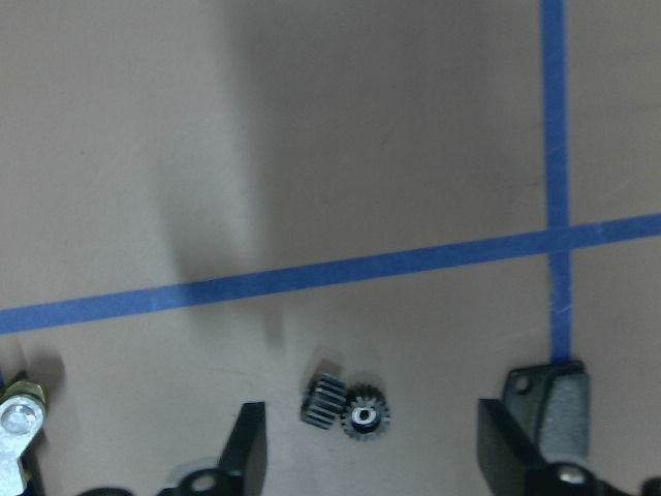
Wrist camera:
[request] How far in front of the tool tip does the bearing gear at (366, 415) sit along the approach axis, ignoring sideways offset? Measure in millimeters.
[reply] 45 mm
